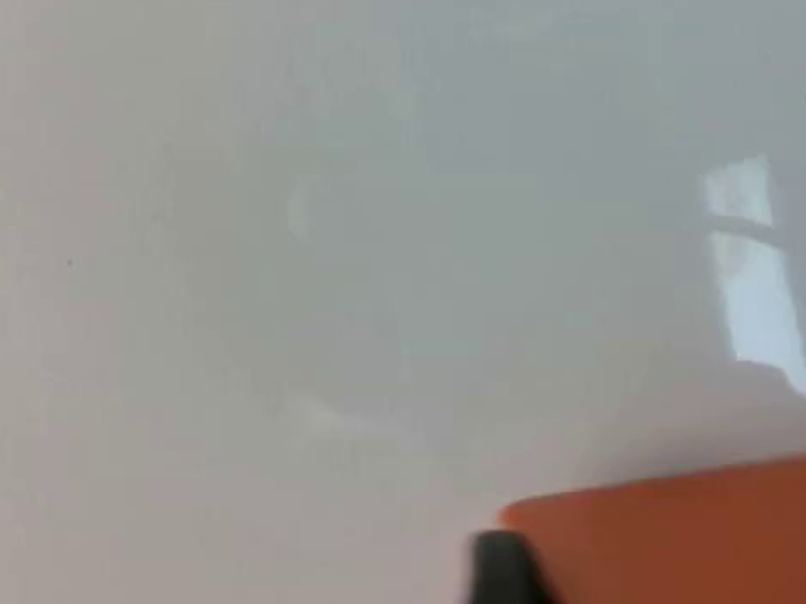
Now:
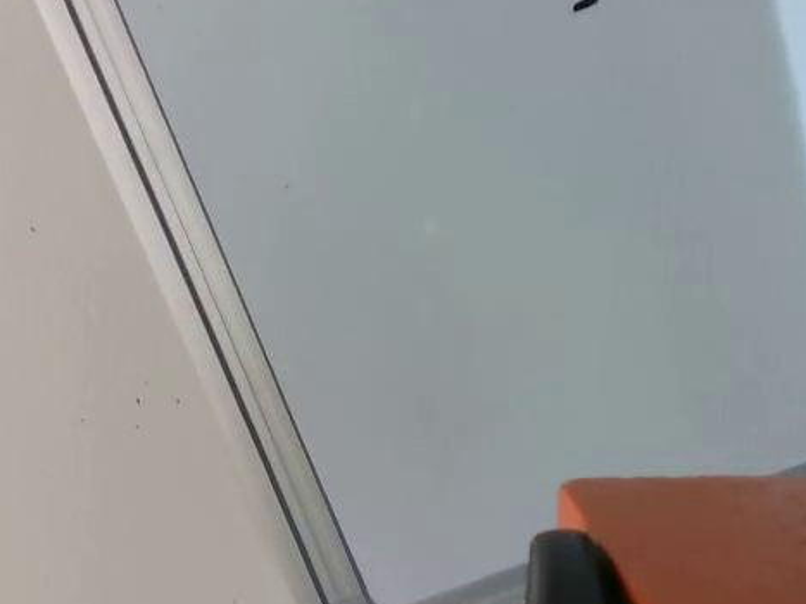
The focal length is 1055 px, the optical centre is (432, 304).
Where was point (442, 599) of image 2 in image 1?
out of view
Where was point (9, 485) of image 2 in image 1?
out of view
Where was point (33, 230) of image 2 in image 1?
out of view
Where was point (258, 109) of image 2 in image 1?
out of view
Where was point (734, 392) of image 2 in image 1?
out of view
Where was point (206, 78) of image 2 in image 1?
out of view
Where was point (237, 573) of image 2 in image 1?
out of view
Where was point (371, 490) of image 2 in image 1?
out of view
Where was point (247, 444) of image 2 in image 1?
out of view
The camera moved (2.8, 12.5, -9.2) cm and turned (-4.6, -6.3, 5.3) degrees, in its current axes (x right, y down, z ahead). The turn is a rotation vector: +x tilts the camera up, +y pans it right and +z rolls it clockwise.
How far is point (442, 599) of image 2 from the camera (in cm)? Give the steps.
Same point in image 1: out of view, so can't triangulate
Depth by eye: about 27.3 cm
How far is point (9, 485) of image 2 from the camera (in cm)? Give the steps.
Same point in image 1: out of view, so can't triangulate
Depth by eye: about 27.2 cm
